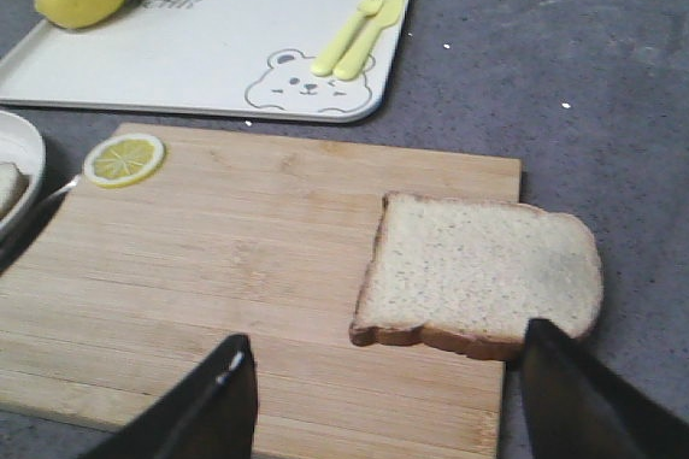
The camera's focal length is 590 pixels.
In an image editor, if I drag the gripper horizontally until it overlaps the lemon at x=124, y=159, which direction, left or right, do I drag?
left
With pixel columns counted from the left edge, is the lemon's column minus the centre column negative or positive?
negative
